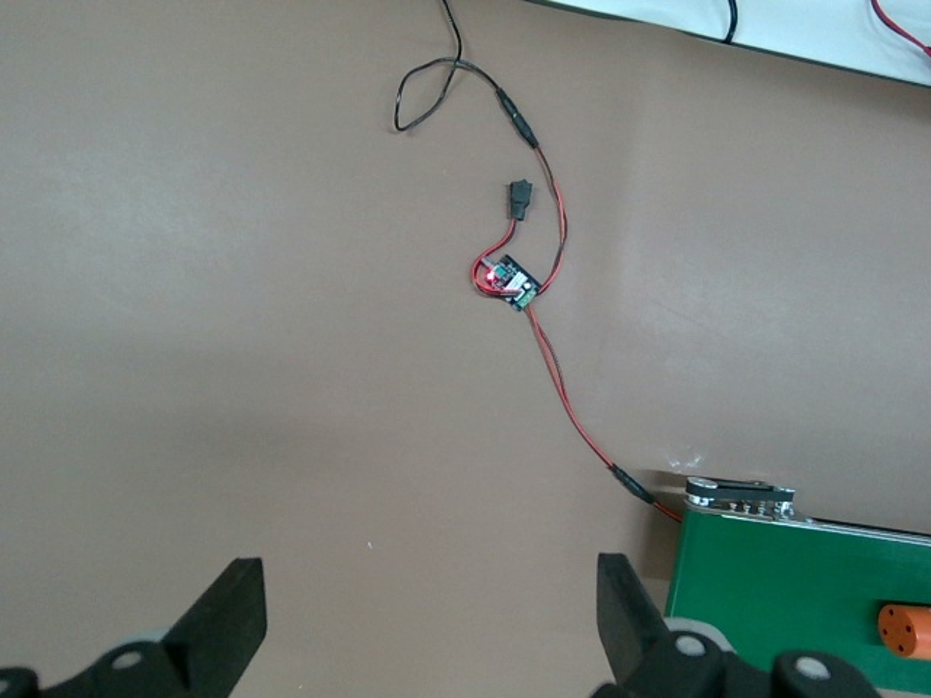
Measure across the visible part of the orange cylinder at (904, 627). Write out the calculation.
True size: about 4.5 cm
Opposite edges: (904, 605), (904, 656)
Apparent size = 656 - 605 = 51 px
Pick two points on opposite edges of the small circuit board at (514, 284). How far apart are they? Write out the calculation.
True size: about 4.8 cm
Opposite edges: (496, 266), (530, 300)
Apparent size = sqrt((530 - 496)^2 + (300 - 266)^2) = 48 px
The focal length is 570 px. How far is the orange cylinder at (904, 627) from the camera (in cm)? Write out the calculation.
Distance = focal length * true size / apparent size = 570 * 4.5 / 51 = 50.3 cm
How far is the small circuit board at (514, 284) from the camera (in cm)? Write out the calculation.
Distance = focal length * true size / apparent size = 570 * 4.8 / 48 = 57.0 cm
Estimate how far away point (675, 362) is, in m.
0.588
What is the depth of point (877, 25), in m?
0.566
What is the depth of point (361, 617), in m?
0.595
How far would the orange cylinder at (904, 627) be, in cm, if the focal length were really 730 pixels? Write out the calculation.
Distance = focal length * true size / apparent size = 730 * 4.5 / 51 = 64.4 cm
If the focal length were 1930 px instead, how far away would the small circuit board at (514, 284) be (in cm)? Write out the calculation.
Distance = focal length * true size / apparent size = 1930 * 4.8 / 48 = 193.0 cm
